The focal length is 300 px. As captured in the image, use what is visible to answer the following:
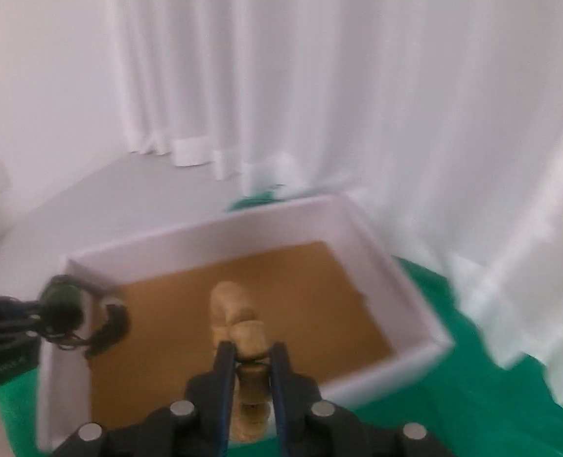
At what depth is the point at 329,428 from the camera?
2.46 inches

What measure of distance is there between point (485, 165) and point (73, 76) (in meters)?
1.00

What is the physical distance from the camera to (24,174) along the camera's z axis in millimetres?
643

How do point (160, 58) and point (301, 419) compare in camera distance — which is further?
point (160, 58)

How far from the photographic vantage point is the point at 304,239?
0.55 metres

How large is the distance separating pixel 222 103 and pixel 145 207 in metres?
0.30

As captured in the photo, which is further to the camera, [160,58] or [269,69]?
[160,58]

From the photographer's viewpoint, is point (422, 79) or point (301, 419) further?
point (422, 79)

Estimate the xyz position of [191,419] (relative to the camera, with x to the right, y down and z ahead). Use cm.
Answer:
(-2.2, 4.8, 6.2)

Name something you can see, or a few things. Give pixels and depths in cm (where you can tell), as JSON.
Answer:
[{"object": "white curtain", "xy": [305, 78], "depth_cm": 49.9}, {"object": "watch", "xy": [105, 323]}, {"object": "tan wooden bead bracelet", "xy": [238, 314]}]

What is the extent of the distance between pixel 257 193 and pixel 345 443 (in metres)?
0.66

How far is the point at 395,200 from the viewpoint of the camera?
479 millimetres

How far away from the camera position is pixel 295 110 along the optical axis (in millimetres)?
556

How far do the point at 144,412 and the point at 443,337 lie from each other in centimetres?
38.6

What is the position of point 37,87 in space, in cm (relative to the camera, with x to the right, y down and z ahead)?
(-65.9, -43.6, 57.4)

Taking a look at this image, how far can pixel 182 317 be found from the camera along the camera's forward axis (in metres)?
0.42

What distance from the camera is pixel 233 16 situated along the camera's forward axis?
0.46 meters

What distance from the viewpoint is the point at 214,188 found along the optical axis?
0.73 meters
